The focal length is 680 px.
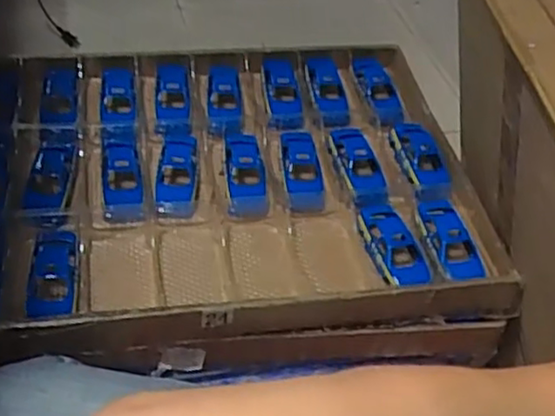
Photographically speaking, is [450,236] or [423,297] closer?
[423,297]

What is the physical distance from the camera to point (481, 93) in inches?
31.30

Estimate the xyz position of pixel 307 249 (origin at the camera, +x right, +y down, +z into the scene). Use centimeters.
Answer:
(3.7, 5.0, 82.9)

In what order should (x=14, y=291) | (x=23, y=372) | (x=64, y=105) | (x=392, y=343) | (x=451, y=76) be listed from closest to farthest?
(x=23, y=372), (x=14, y=291), (x=392, y=343), (x=64, y=105), (x=451, y=76)

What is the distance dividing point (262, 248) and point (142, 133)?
23.6cm

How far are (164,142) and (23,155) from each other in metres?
0.183

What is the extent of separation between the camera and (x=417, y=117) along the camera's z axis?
98.7cm

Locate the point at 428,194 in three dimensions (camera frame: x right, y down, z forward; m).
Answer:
(0.194, -0.017, 0.890)

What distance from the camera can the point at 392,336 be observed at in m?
0.792

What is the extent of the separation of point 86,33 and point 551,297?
133.3 centimetres

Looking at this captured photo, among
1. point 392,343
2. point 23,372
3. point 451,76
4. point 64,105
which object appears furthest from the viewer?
point 451,76

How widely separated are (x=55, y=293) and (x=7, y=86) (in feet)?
1.062

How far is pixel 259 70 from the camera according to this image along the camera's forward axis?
3.374ft

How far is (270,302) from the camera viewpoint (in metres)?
0.718

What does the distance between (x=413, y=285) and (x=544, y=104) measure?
25.6cm

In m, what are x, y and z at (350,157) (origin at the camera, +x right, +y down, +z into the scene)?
(0.100, -0.070, 0.938)

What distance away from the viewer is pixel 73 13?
1.610 metres

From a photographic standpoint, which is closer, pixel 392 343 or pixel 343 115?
pixel 392 343

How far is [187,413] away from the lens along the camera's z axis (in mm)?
179

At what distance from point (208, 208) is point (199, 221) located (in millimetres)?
20

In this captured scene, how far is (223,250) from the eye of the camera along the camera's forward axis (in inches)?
31.59

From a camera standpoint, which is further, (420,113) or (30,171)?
(420,113)

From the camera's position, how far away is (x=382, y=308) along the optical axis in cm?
76.8
